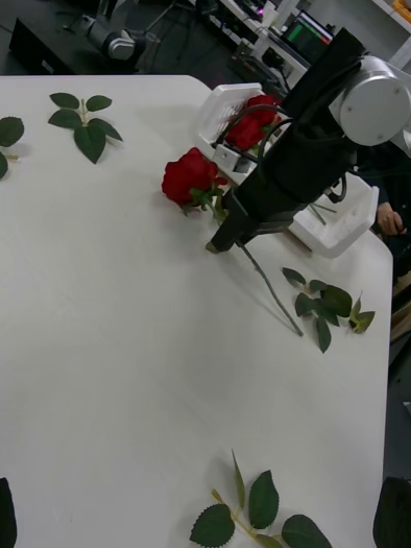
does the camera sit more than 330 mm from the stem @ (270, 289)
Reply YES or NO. YES.
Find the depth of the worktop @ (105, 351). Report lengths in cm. I'd say 37.3 cm.
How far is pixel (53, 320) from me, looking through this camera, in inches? Looks like 14.3 in.
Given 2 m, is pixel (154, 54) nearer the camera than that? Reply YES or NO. NO.
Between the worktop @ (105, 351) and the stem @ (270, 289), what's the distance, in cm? About 30.1 cm.
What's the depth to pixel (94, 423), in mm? 321 mm from the camera.
